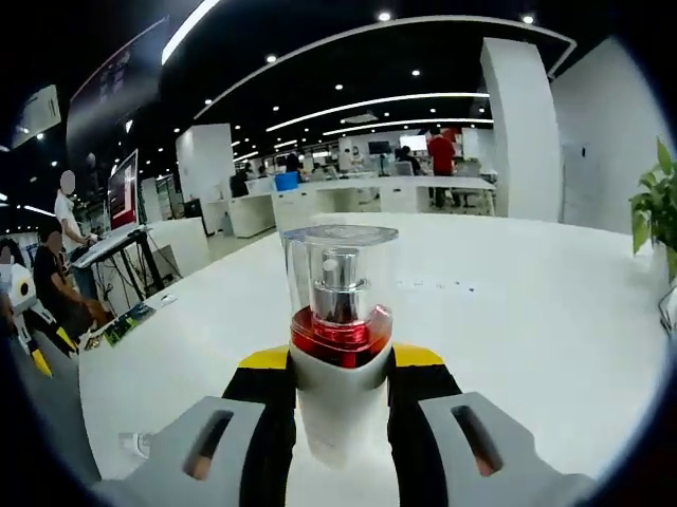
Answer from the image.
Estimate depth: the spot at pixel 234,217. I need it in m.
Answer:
Approx. 3.66 m
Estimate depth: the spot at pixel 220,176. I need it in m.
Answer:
Approx. 4.24 m
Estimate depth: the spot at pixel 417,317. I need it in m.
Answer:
Approx. 0.32 m
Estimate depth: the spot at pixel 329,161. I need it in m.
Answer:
Approx. 5.54 m
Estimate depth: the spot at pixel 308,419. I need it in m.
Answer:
Approx. 0.09 m
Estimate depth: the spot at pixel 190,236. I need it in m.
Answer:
Approx. 1.77 m
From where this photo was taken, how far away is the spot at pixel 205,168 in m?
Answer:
Approx. 3.94 m
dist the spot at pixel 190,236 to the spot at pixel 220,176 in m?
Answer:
Approx. 3.13 m
